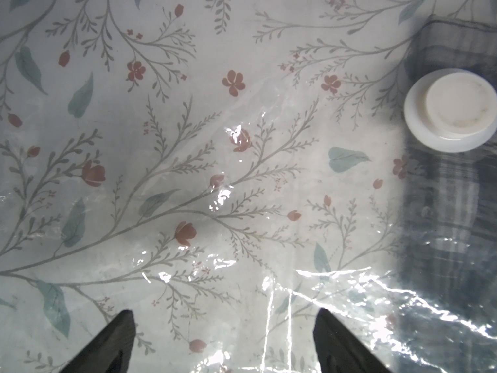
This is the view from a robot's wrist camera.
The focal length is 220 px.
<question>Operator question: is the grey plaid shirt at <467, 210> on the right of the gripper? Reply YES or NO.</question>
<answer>YES</answer>
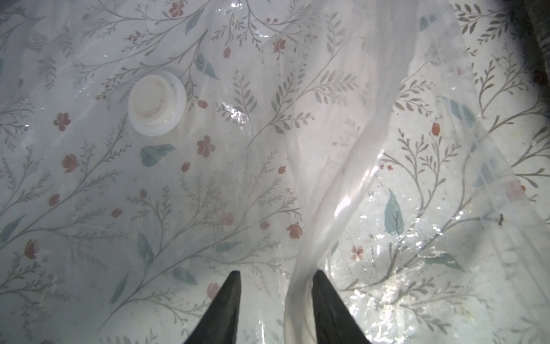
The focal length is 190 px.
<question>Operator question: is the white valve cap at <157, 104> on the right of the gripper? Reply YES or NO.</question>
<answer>NO</answer>
